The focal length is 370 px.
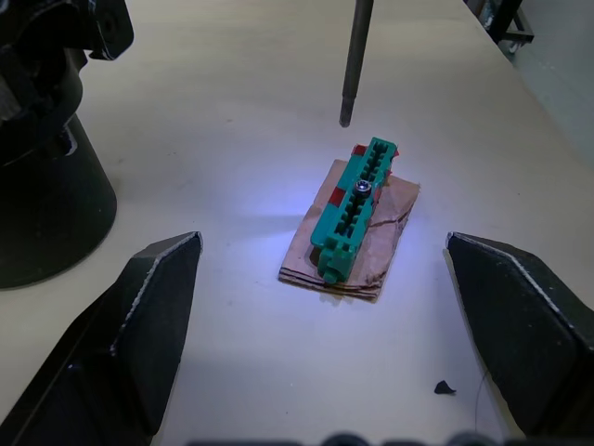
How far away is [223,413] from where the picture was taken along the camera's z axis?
7.8 centimetres

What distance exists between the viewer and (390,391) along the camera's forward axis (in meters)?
0.082

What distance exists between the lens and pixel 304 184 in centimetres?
12.3

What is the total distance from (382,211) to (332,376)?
5.3 cm

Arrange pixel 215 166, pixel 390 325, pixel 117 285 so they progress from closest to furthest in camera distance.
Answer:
pixel 117 285
pixel 390 325
pixel 215 166

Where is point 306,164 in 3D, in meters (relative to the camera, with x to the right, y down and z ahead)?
(0.004, -0.020, 0.129)

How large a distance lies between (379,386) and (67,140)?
0.093 metres

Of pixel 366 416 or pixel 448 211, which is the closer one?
pixel 366 416

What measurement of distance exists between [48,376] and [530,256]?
0.092 metres

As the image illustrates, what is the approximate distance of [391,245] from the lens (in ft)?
0.346

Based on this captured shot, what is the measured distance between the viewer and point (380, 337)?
0.091 metres

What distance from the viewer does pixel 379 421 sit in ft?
0.256

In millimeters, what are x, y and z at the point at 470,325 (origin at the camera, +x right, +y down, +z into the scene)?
(44, 26, 92)

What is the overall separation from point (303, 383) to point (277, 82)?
0.132 meters

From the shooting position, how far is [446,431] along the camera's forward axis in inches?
3.01

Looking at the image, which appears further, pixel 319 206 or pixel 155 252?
pixel 319 206

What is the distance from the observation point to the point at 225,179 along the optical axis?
125 mm

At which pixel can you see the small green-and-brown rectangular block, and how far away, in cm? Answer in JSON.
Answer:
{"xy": [350, 216], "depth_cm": 10.2}
